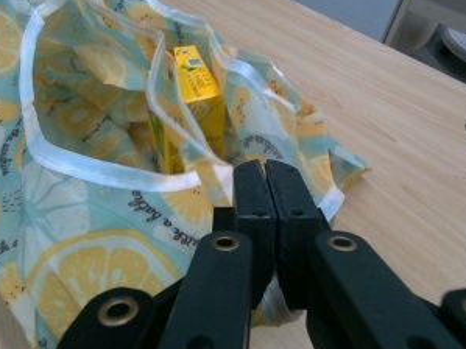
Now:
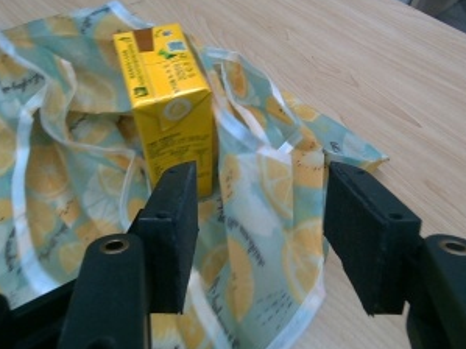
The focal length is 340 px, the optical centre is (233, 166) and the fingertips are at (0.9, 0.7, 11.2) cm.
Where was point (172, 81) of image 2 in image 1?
[194, 88]
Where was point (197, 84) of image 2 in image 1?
[214, 91]
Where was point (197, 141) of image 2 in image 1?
[211, 141]
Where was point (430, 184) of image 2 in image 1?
[407, 189]
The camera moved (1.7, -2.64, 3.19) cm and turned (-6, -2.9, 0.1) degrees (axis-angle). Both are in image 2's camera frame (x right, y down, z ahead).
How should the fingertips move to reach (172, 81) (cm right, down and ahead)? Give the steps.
Same point in image 1: (194, 88)
Lens distortion: small
With the camera's turn undone = (194, 88) rotated by (6, 2.9, -0.1) degrees = (210, 50)
Shift in x = 210 - 172 = 38 px
Pixels from centre = 210 - 233 = -23 px
Depth = (focal length * move right - pixels from centre * move ahead) / shift = (340 * 1.7 - (-23) * 3.19) / 38 = (578 - (-73.37)) / 38 = 651.37 / 38 = 17.1 cm
Right of the camera = (x - centre x) * depth / focal length = (172 - 233) * 17.1 / 340 = -3.1 cm
Down from the camera = (y - centre y) * depth / focal length = (81 - 166) * 17.1 / 340 = -4.3 cm
From the fingertips = (right, down, depth) - fingertips = (-3.1, -4.3, 17.1) - (0.9, 0.7, 11.2) = (-4.0, -5.0, 5.9) cm
Between the fingers? no
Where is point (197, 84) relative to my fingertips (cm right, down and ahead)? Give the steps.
Same point in image 1: (214, 91)
Lens distortion: small
With the camera's turn undone = (214, 91) rotated by (6, 2.9, -0.1) degrees = (231, 53)
Shift in x = 231 - 197 = 34 px
Pixels from centre = 231 - 233 = -2 px
Depth = (focal length * move right - pixels from centre * move ahead) / shift = (340 * 1.7 - (-2) * 3.19) / 34 = (578 - (-6.38)) / 34 = 584.38 / 34 = 17.2 cm
Right of the camera = (x - centre x) * depth / focal length = (197 - 233) * 17.2 / 340 = -1.8 cm
Down from the camera = (y - centre y) * depth / focal length = (84 - 166) * 17.2 / 340 = -4.1 cm
From the fingertips = (right, down, depth) - fingertips = (-1.8, -4.1, 17.2) - (0.9, 0.7, 11.2) = (-2.7, -4.8, 6.0) cm
Between the fingers? no
